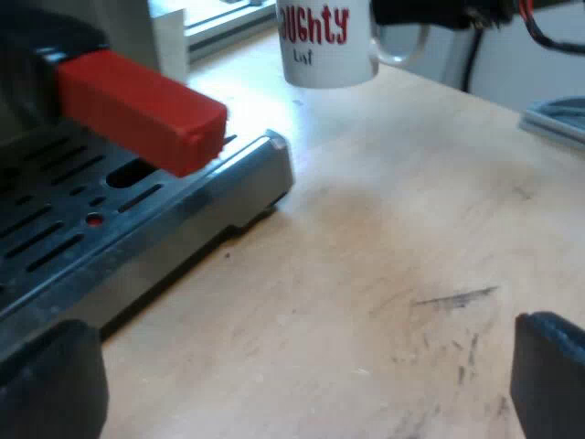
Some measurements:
**Question:** Which one is more distant from the lens: the spot at <149, 100> or the tabletop near <385, 238>?
**Answer:** The tabletop near <385, 238>.

**Question:** Depth to the metal tray near <183, 219>, please. Report lengths in centimetres.
**Answer:** 32.9 cm.

**Question:** Which has the larger distance to the camera, the spot at <544, 292> or the spot at <310, 363>?
**Answer:** The spot at <544, 292>.

